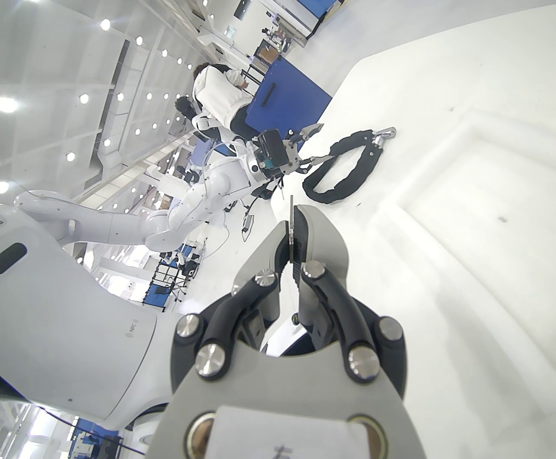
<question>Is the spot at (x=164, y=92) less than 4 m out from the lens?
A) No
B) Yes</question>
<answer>A</answer>
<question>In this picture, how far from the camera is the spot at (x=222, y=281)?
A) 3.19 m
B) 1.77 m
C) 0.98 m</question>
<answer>A</answer>
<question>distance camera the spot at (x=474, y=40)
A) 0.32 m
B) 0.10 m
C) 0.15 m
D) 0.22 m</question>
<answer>A</answer>
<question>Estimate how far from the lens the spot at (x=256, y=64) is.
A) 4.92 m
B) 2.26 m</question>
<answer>A</answer>
